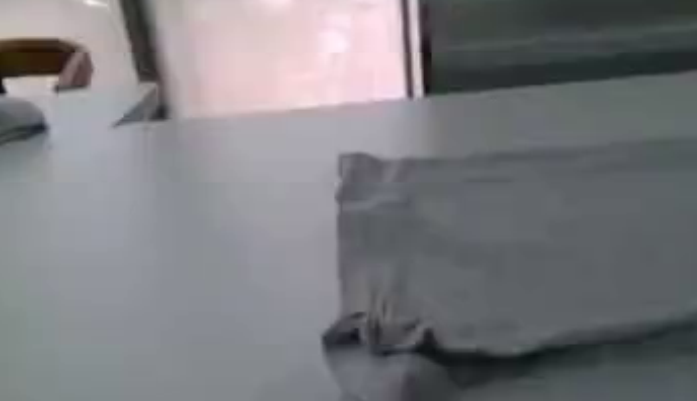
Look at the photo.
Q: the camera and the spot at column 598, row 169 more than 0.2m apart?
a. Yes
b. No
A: a
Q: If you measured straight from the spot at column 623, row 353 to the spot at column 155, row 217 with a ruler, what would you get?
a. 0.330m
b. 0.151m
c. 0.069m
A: a
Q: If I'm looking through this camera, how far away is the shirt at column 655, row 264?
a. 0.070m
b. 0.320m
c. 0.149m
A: b
